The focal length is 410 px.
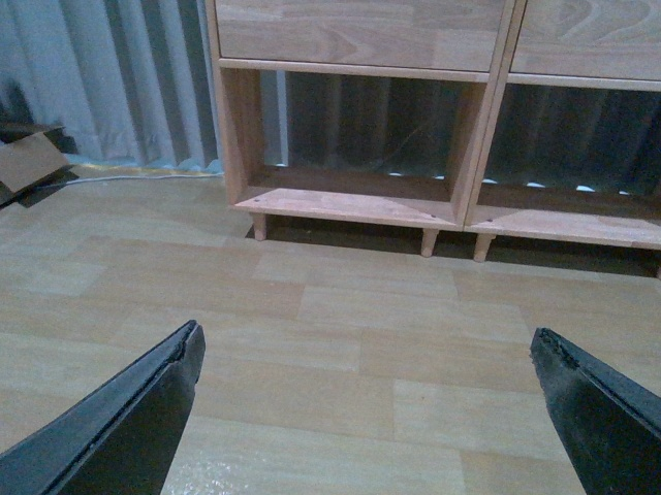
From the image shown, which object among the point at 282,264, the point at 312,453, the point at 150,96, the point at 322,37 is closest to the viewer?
the point at 312,453

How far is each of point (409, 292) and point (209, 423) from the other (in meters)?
0.519

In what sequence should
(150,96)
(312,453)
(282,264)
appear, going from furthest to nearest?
(150,96) > (282,264) > (312,453)

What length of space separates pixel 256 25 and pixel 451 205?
0.659 metres

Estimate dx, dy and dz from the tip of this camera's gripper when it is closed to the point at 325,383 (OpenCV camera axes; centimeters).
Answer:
(-1.6, 21.4, 64.3)

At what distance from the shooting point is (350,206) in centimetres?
111.0

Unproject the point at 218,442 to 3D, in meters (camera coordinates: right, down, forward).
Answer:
(-0.175, 0.297, 0.642)

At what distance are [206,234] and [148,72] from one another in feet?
1.813

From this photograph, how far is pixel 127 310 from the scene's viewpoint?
896 mm

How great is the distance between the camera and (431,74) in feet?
2.754

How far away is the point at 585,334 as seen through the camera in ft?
2.830

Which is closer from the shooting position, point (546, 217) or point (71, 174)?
point (546, 217)

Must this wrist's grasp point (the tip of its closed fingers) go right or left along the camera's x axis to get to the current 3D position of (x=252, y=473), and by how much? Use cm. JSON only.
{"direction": "left", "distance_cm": 12.3}

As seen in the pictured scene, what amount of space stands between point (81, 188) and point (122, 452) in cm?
160.7

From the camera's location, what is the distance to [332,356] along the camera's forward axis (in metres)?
0.799

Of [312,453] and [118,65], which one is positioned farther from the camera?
[118,65]

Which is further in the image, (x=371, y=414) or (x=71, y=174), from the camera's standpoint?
(x=71, y=174)

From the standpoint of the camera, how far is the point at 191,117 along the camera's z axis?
52.47 inches

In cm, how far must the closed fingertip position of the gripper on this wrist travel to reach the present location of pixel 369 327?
78.0

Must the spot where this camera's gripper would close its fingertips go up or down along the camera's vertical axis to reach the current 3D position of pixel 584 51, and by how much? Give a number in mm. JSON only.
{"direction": "up", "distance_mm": 408}

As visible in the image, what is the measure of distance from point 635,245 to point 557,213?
0.637 ft

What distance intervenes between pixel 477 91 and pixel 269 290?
0.654 metres

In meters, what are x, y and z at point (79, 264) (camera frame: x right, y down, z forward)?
(-0.637, 0.028, 1.039)

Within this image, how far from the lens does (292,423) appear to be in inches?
26.59

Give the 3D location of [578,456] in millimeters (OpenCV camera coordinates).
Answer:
(52, 42, 85)

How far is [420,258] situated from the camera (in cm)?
108.2

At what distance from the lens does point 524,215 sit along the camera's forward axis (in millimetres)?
1100
